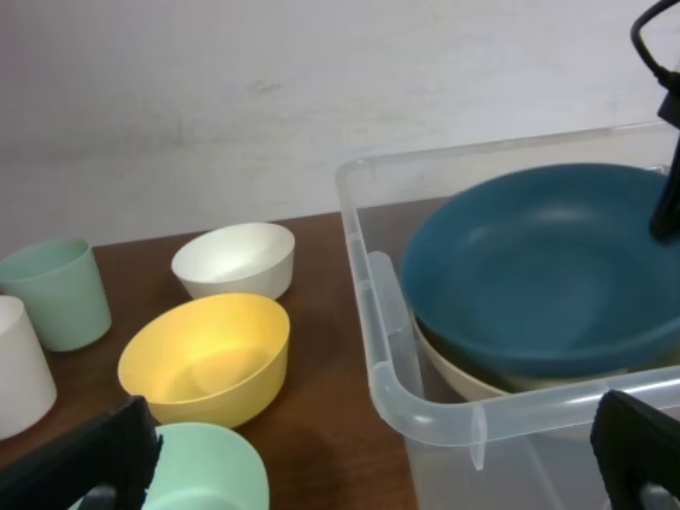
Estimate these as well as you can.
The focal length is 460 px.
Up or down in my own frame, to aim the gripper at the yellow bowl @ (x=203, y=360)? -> Down.
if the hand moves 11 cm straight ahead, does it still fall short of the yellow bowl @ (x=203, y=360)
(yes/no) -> Yes.
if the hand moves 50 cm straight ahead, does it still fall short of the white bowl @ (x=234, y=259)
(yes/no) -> No.
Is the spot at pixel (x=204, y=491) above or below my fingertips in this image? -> Below.
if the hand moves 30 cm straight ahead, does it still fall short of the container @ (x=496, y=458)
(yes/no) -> No.
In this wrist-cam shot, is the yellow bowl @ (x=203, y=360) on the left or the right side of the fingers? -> Left.
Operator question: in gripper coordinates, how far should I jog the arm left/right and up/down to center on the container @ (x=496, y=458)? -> Right by 7.0 cm, down by 15.8 cm.
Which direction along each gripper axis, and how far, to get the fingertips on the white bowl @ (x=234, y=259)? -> Left by 15.8 cm, down by 15.1 cm, forward by 37.4 cm.
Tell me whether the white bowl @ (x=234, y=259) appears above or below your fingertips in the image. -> Above.
